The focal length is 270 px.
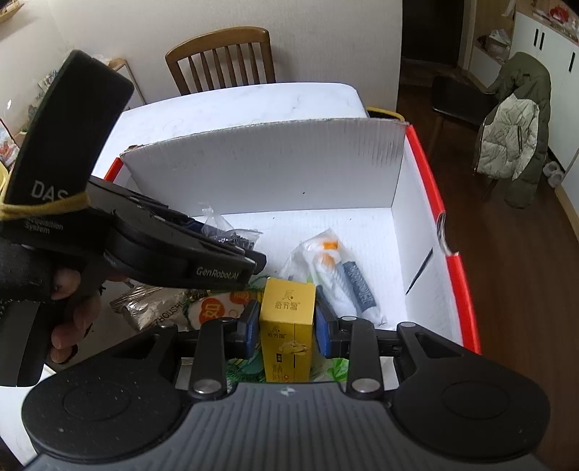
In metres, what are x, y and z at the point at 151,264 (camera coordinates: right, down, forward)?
(-0.052, 0.009, 0.095)

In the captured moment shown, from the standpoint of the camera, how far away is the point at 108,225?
9.2cm

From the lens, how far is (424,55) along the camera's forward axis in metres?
2.006

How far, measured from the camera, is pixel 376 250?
0.253 metres

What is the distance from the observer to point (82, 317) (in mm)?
115

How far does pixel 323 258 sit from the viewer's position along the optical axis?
193 mm

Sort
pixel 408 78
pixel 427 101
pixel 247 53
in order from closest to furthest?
pixel 247 53 → pixel 427 101 → pixel 408 78

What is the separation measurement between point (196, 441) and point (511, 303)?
1.313m

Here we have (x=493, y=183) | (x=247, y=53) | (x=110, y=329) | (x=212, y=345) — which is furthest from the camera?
(x=493, y=183)

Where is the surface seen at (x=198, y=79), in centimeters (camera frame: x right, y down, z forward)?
(-39.0, -71.5, 99.5)

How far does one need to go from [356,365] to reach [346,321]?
0.112 ft

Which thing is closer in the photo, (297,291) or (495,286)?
(297,291)

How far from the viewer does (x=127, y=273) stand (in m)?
0.093

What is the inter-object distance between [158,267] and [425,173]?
16.9 cm

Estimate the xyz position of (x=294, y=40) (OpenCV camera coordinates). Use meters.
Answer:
(0.030, -0.855, 0.922)

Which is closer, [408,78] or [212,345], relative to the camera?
[212,345]

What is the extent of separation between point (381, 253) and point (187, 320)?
185mm

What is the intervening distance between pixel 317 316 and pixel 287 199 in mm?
174

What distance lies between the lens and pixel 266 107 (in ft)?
1.400

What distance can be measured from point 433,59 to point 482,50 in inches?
23.47

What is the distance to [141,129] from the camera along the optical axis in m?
0.471

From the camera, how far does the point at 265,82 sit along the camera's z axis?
101.4cm

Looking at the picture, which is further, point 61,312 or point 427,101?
point 427,101
